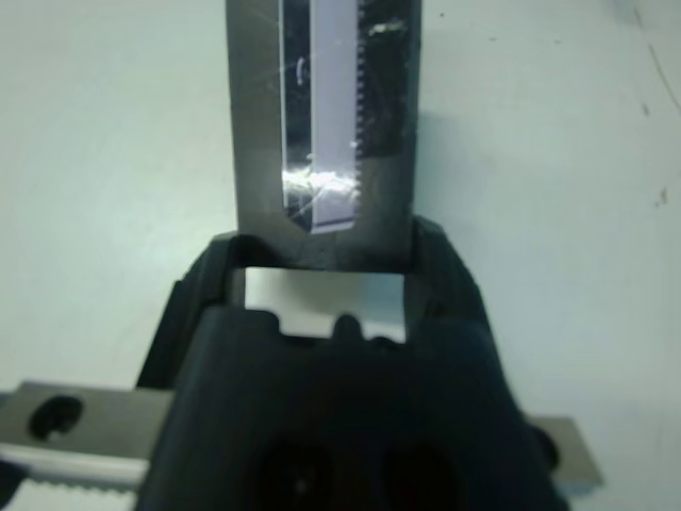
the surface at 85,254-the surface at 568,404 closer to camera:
The surface at 568,404.
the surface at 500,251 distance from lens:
13.7 cm.
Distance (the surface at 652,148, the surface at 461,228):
10.9 cm.
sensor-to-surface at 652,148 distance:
14.9 cm.
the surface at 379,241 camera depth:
9.4 cm.
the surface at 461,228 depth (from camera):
14.1 cm.
